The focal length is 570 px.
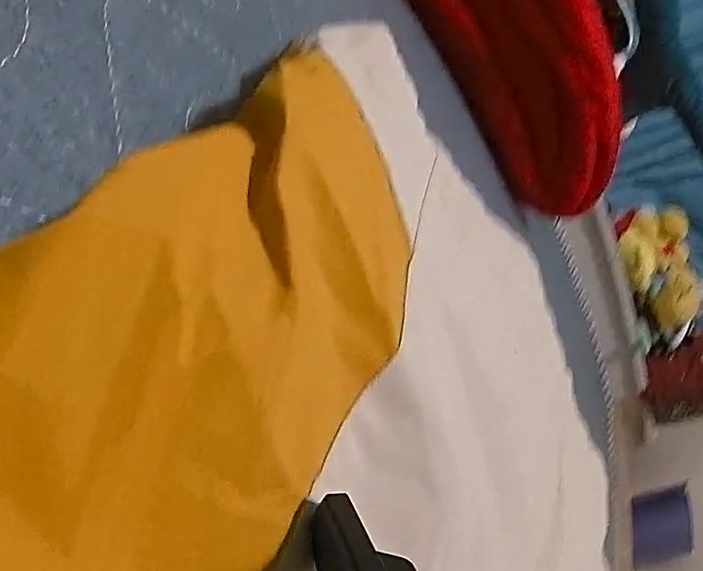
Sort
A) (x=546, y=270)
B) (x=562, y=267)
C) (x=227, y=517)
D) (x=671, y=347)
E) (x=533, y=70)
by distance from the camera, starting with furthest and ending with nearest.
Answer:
(x=671, y=347) > (x=562, y=267) > (x=546, y=270) > (x=533, y=70) > (x=227, y=517)

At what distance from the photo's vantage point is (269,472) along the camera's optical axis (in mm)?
105

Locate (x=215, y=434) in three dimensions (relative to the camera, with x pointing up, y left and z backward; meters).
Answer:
(-0.027, 0.025, -0.099)

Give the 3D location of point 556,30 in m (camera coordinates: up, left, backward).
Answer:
(0.332, -0.286, -0.658)

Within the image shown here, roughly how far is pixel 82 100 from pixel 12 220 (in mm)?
41

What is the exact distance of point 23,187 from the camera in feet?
0.315

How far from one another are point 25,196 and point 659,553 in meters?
1.715

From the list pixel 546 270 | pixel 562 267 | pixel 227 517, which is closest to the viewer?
pixel 227 517

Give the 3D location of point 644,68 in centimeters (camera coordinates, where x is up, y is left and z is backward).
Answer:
(38.1, -53.4, -84.5)

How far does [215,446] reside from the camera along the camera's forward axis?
9.8 centimetres

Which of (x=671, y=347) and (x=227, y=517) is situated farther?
(x=671, y=347)

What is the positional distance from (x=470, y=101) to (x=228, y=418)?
2.522 feet

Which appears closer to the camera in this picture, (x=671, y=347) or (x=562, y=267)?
(x=562, y=267)

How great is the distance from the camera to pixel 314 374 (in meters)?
0.125

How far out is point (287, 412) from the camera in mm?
113

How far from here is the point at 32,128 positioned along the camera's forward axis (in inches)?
4.02

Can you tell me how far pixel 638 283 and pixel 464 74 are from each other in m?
0.866

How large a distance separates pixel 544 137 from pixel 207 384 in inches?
30.05

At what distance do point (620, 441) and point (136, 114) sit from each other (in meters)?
1.553

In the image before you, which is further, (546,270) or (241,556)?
(546,270)

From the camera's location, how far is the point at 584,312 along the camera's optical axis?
4.566 feet

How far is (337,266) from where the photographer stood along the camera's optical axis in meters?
0.139

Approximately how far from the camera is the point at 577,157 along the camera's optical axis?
29.41 inches
